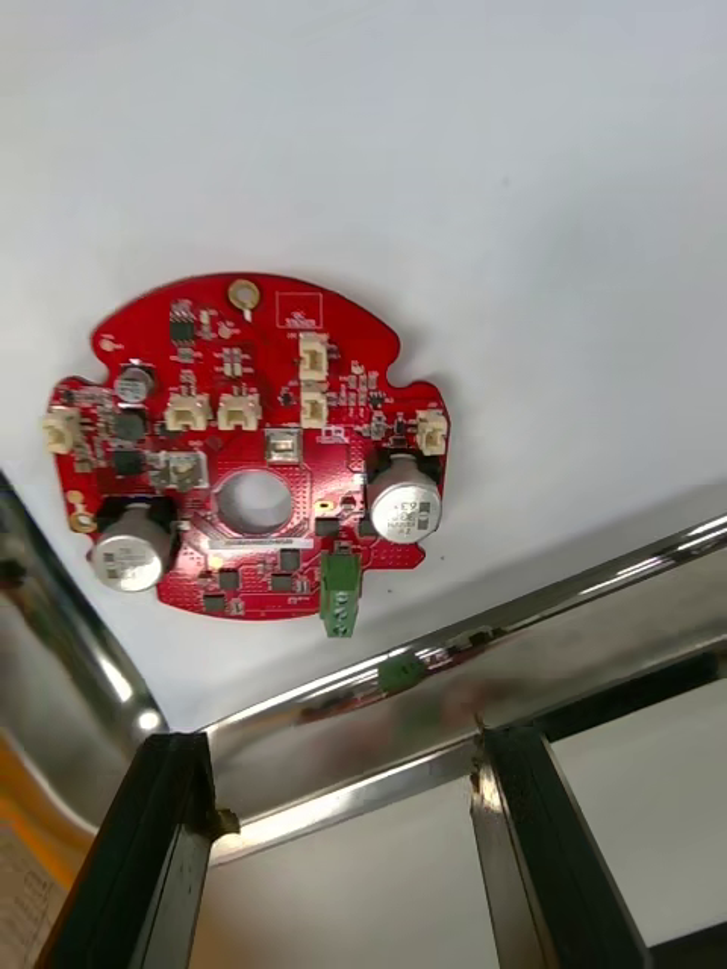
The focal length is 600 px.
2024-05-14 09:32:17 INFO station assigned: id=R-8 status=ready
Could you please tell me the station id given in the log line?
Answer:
R-8
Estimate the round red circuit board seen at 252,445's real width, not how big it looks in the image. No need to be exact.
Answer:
90 millimetres
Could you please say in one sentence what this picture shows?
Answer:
A red circuit board with a round hole near its middle lies on a white surface beside a shiny metal rim, with two dark gripper fingers at the bottom of the view.
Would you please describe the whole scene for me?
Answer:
A red, roughly round circuit board with cream connectors, silver cylindrical parts and a green terminal block rests on a white surface. Shiny metal edges run along the left and below it, reflecting some of its colours. Two dark gripper fingers reach in from the bottom, and something orange shows at the lower left.
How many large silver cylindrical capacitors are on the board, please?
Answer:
Two
